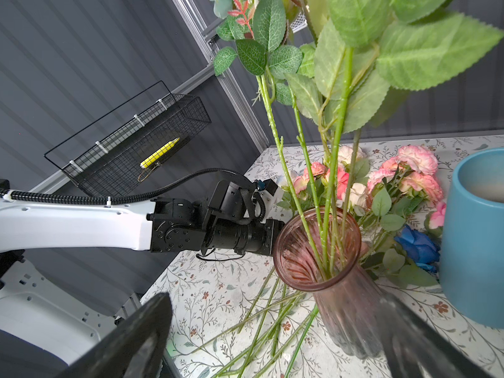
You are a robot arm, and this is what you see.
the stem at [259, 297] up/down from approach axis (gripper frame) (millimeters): down 330
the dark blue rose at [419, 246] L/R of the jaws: right
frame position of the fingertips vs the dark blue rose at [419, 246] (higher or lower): lower
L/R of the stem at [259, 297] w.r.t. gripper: left
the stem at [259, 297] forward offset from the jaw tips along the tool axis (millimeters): 256
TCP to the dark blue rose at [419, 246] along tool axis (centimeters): 19.3
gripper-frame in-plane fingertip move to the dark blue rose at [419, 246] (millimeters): right 218, then down 136
